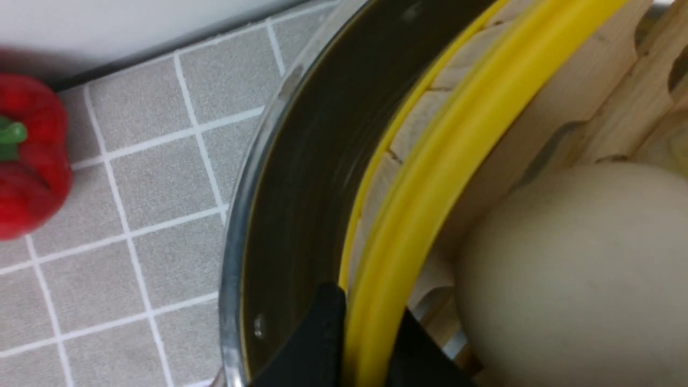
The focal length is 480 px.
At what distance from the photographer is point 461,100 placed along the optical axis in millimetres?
72

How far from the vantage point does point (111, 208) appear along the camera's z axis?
223 millimetres

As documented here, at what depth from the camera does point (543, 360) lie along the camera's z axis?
0.330 ft

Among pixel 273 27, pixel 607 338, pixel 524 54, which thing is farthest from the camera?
pixel 273 27

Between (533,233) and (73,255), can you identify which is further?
(73,255)

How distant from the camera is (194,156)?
221mm

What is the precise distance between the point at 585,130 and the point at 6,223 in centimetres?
20.4

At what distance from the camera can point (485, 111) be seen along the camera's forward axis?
7.0 cm

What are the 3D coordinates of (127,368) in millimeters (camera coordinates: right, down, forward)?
(-100, 77, 222)

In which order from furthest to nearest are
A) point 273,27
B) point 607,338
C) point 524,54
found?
point 273,27 > point 607,338 > point 524,54

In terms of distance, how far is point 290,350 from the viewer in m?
0.085

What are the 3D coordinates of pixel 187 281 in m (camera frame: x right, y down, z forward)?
(-0.072, 0.037, 0.221)

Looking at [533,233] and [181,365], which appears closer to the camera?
[533,233]

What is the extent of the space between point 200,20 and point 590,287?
0.177 metres

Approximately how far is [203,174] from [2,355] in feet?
0.417

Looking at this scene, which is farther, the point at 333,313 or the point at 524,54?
the point at 333,313

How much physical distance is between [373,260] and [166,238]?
0.167 metres

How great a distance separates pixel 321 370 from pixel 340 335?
0.042ft

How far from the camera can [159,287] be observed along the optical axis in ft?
0.727

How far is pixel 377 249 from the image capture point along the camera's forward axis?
0.078 meters

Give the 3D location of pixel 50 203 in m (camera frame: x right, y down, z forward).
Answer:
(-0.125, 0.002, 0.206)

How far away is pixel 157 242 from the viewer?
0.222 m

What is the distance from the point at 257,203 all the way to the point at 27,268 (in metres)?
0.131
